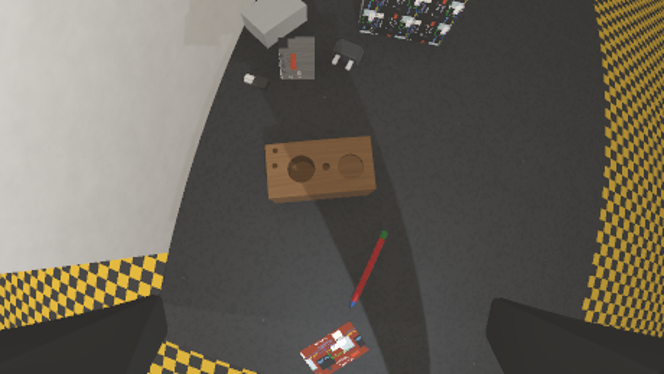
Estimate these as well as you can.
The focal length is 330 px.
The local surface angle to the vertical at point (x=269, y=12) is 90 deg.
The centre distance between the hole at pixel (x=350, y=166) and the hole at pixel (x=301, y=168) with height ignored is 5.9 cm.
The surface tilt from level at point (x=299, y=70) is 56 deg.
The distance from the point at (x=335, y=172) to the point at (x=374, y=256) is 13.4 cm.
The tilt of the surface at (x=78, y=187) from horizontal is 90 deg.
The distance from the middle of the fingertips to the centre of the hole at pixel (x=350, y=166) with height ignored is 10.9 cm.
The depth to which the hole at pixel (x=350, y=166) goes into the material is 0.8 cm.
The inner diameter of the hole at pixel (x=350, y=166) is 3.1 cm.
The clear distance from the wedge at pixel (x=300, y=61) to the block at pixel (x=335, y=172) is 11.6 cm.
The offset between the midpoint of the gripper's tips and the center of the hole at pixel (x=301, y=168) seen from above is 10.3 cm.
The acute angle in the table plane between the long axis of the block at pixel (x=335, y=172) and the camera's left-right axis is 5 deg.
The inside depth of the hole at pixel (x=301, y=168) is 3.8 cm.
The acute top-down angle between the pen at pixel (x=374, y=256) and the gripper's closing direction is 66 deg.
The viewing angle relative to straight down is 8 deg.
